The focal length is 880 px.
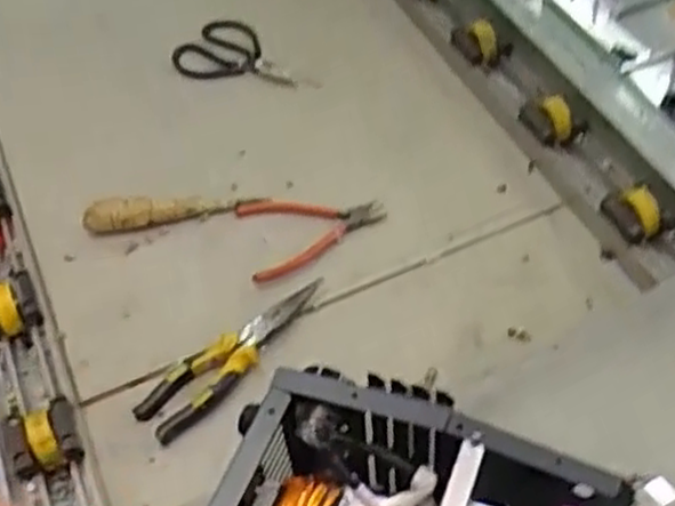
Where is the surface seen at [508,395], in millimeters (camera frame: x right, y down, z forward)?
(133, 111, 678)

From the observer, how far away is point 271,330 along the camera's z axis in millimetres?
805

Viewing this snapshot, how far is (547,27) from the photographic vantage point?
1014 mm

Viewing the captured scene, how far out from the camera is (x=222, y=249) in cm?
89.1

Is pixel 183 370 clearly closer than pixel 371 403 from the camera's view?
No

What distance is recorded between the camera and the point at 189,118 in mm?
1169

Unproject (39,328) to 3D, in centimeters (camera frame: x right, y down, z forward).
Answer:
(-26.3, 6.7, 80.0)

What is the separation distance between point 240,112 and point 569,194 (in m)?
0.457

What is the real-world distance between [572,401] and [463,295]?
195 millimetres

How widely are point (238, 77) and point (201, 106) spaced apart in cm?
8.2

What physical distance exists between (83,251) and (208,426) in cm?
25.3

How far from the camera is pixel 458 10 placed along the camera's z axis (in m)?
1.120

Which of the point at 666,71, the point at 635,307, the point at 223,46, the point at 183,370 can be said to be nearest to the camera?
the point at 635,307

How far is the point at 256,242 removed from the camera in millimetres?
888

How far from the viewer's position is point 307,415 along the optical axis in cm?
52.6

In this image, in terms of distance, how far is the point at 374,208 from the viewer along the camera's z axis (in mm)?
897

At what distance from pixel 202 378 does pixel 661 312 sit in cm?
39.5

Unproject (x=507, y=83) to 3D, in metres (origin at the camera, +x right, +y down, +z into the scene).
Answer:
(0.193, -0.192, 0.993)

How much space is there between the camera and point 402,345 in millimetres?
811

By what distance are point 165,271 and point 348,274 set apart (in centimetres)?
18.3

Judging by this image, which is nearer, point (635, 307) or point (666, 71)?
point (635, 307)

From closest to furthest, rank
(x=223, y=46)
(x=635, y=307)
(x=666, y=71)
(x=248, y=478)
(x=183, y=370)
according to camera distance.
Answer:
(x=248, y=478) < (x=635, y=307) < (x=183, y=370) < (x=666, y=71) < (x=223, y=46)

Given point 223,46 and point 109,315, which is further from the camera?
point 223,46
